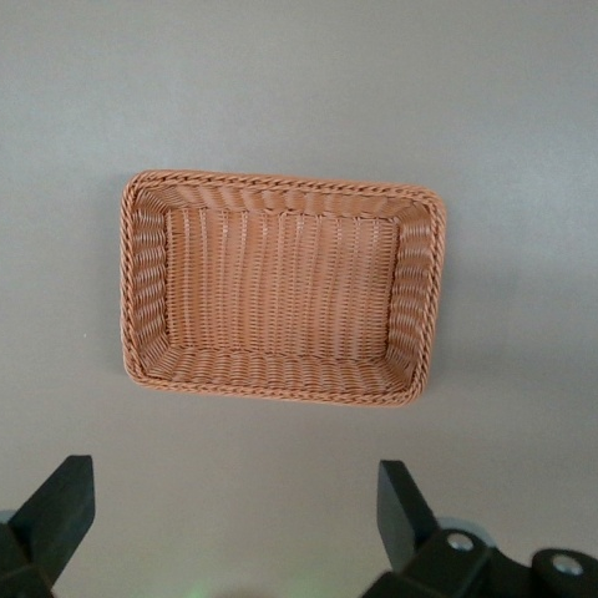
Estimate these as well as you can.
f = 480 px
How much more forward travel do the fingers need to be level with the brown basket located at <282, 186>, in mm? around 358 mm
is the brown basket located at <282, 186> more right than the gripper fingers yes
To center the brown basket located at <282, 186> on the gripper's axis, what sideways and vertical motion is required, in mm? 26 mm to the right, then 156 mm up
